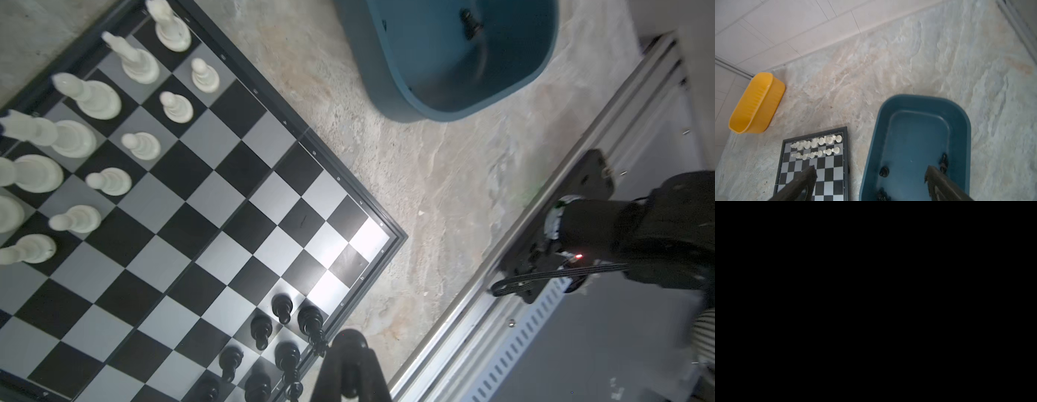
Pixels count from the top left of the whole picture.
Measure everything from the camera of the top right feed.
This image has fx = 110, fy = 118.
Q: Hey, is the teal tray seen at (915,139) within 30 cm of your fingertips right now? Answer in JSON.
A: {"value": true}
